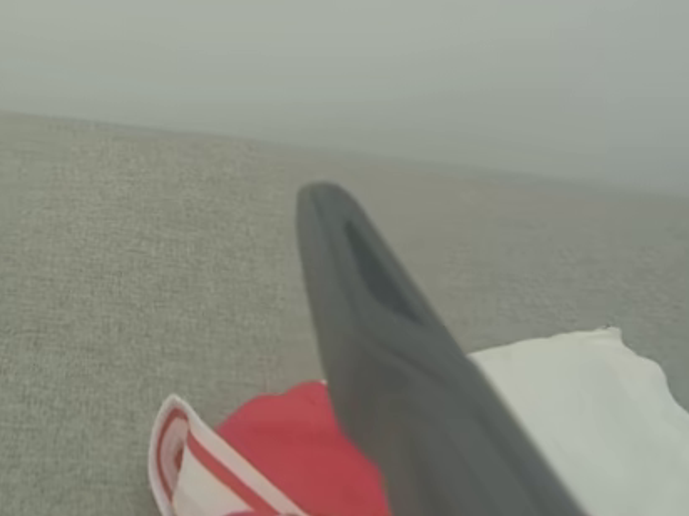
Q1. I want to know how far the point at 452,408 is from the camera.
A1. 3.0 inches.

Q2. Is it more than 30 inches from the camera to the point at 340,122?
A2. No.

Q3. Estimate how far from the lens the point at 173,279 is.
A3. 12.8 inches.

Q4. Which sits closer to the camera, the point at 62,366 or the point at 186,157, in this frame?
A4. The point at 62,366.

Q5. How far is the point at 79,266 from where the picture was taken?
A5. 12.5 inches.

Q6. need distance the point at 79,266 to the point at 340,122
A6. 14.1 inches.

